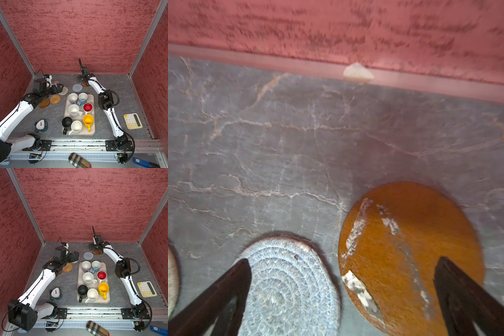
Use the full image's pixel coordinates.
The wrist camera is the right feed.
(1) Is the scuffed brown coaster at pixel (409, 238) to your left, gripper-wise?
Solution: No.
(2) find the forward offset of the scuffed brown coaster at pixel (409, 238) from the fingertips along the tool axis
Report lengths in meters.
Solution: 0.050
